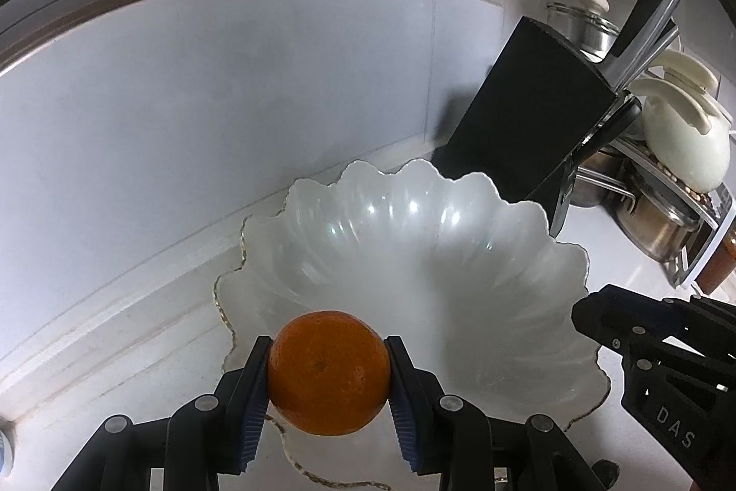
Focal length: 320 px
<question>Check which of the orange at [330, 369] and the white bowl is farther from the camera.</question>
<answer>the white bowl</answer>
<question>In this image, is the orange at [330, 369] narrower than 0.05 m? True or false?</question>
<answer>true</answer>
